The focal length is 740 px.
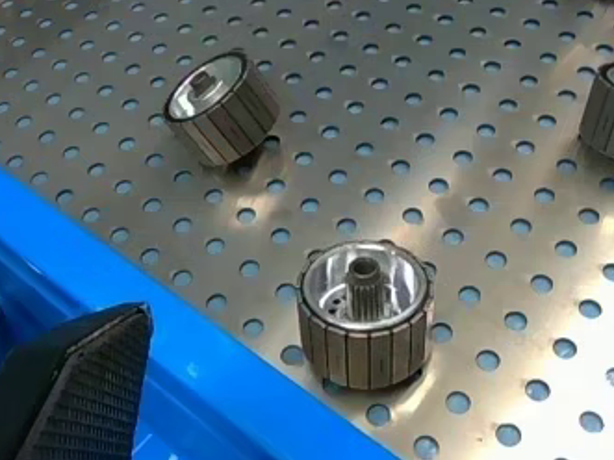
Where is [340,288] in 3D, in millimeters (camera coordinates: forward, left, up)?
(210, -10, -17)

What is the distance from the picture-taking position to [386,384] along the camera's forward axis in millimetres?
199

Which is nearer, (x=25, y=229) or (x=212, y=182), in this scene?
(x=25, y=229)

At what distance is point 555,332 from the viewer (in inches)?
8.11

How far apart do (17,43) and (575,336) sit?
0.860ft

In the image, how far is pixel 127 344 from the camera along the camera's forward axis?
0.314 feet

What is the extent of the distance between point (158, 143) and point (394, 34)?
103 mm

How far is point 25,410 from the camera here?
7.1cm

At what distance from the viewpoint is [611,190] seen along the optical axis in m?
0.23

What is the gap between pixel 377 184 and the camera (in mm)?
247

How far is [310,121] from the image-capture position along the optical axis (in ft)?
0.88

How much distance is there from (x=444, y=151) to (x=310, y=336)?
9.0 cm

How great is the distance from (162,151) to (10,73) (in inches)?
3.64

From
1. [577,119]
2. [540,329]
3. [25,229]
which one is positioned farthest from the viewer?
[577,119]

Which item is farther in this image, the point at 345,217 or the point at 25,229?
the point at 345,217

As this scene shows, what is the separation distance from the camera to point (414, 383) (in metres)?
0.20

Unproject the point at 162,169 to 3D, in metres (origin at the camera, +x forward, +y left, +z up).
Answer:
(0.264, 0.051, 0.022)

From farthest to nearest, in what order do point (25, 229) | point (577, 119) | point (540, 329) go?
1. point (577, 119)
2. point (540, 329)
3. point (25, 229)

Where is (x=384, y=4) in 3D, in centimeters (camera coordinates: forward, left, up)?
(30.5, -3.3, 9.5)

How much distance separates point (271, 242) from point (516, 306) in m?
0.08

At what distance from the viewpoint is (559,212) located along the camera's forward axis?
0.759 ft

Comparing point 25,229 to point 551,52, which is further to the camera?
point 551,52

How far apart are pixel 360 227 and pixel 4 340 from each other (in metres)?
0.11
